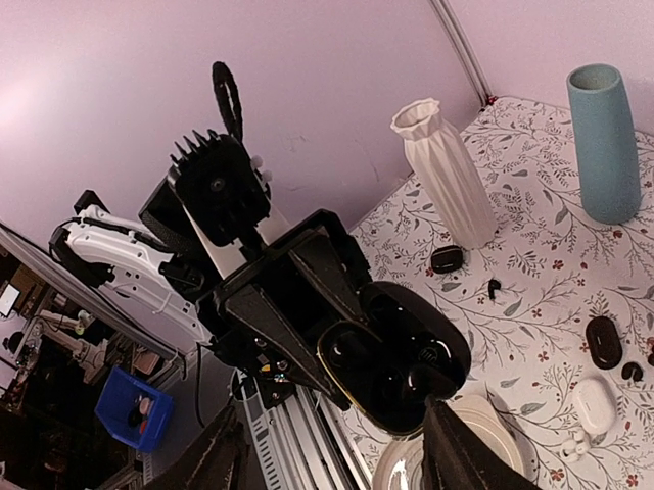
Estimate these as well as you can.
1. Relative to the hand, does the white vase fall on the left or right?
To bring the tool in line with the white vase, nudge it right.
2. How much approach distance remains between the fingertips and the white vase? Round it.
In the gripper's forward direction, the gap from the tips to the white vase measures 36 cm.
